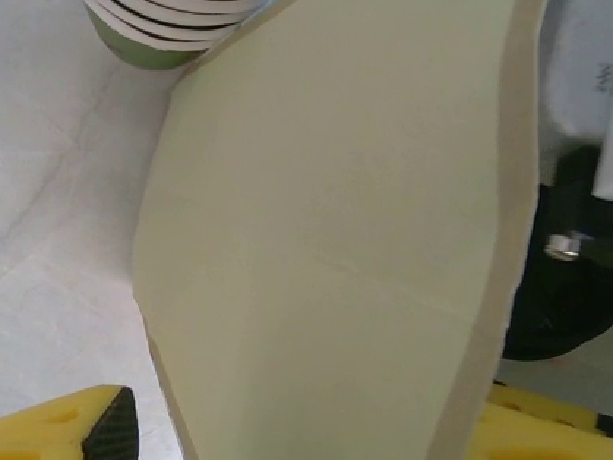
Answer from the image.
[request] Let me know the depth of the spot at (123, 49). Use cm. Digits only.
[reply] 24.8
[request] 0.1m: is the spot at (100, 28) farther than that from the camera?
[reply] Yes
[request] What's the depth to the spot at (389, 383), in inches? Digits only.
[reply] 2.5
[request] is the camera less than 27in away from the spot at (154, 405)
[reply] Yes
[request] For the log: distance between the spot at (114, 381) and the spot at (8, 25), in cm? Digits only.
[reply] 19.2
